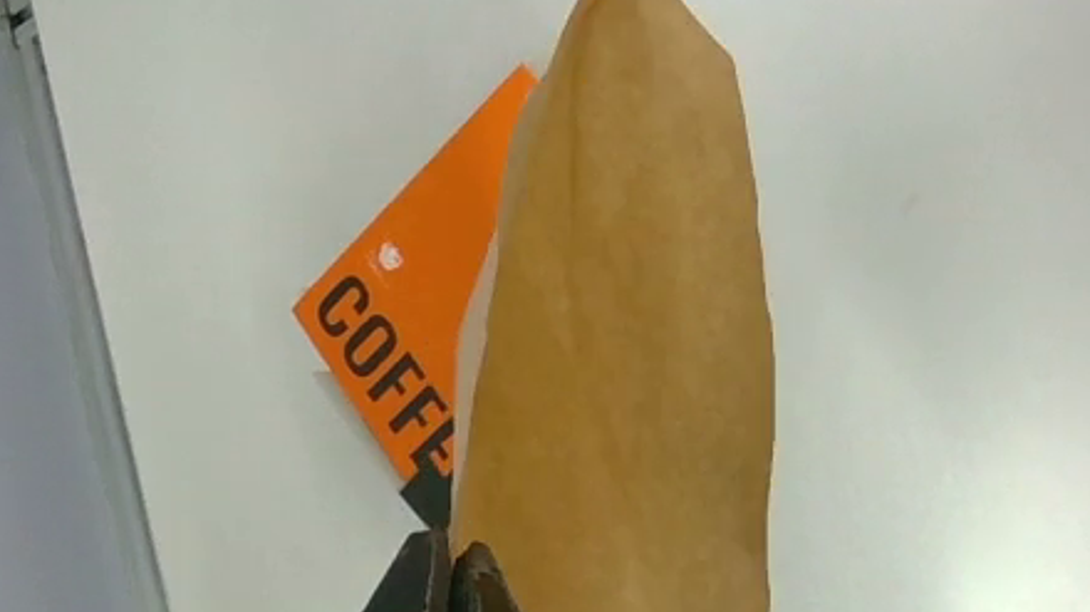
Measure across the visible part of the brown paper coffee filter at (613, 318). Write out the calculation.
Physical size ~ 4.7 cm
Edges: (488, 314), (768, 323)
Size in the image = sqrt((768 - 488)**2 + (323 - 314)**2) = 280 px
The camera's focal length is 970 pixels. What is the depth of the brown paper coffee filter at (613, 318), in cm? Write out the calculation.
Distance = focal length * physical size / size in the image = 970 * 4.7 / 280 = 16.3 cm
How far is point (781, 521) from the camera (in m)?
0.352
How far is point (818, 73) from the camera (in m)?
0.341
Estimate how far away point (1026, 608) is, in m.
0.318
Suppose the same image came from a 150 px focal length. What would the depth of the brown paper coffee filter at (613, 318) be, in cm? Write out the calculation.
Distance = focal length * physical size / size in the image = 150 * 4.7 / 280 = 2.5 cm
